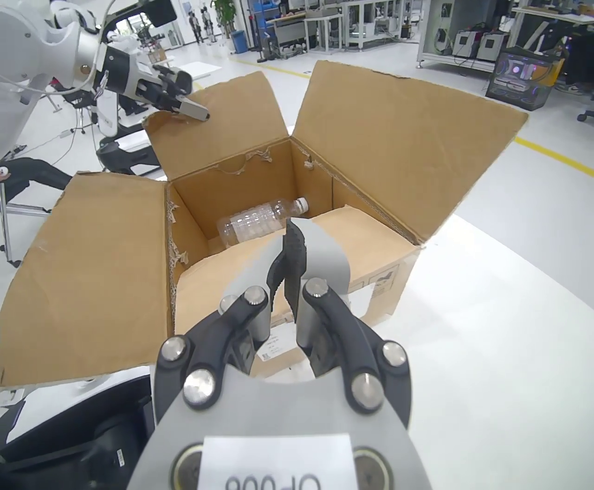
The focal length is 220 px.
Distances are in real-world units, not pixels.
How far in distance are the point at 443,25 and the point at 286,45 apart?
3172mm

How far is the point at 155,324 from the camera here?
0.18m

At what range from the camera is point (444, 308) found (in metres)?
0.31

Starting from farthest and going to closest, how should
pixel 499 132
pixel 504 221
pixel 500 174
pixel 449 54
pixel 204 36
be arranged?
pixel 204 36 > pixel 449 54 > pixel 500 174 > pixel 504 221 > pixel 499 132

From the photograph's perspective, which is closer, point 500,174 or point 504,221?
point 504,221

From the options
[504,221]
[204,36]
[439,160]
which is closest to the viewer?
[439,160]

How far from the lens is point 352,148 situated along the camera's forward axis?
0.27m

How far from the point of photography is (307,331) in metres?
0.09

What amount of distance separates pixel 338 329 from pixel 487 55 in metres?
3.51

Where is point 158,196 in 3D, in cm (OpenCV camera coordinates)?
(-19.2, -6.1, 32.4)

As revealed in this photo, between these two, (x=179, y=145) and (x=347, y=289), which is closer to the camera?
(x=347, y=289)

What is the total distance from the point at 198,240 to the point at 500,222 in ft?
4.71

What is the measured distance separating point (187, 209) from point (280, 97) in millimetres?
3115

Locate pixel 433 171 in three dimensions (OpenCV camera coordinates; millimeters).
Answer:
(132, -60, 197)

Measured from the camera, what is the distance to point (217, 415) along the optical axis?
0.05 meters

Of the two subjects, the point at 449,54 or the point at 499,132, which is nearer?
the point at 499,132

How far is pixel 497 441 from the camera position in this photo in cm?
20.7

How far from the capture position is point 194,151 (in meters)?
0.36

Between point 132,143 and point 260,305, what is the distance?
2.40m

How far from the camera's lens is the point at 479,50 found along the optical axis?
2.13 m

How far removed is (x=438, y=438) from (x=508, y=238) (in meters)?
1.23

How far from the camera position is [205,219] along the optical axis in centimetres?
43.1

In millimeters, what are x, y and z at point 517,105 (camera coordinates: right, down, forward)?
(2071, -1200, 1787)
